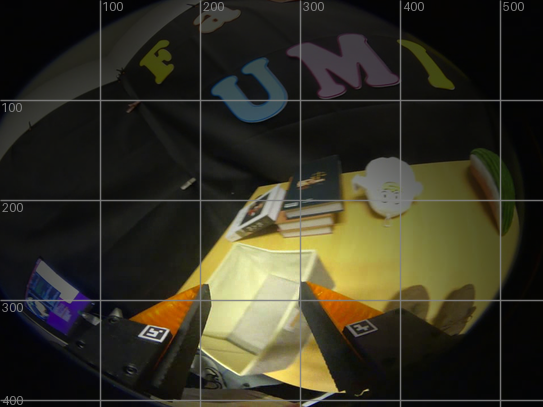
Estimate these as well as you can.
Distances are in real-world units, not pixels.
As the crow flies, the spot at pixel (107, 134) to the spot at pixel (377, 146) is 1490 millimeters.
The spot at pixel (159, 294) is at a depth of 793 millimeters.
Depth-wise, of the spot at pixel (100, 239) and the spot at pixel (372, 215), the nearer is the spot at pixel (372, 215).
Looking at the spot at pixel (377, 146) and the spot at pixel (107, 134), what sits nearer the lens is the spot at pixel (377, 146).
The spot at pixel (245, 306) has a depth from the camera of 400 millimeters.
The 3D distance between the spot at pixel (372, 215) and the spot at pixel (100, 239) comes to 1222 millimeters.
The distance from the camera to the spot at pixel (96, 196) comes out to 685 millimeters.
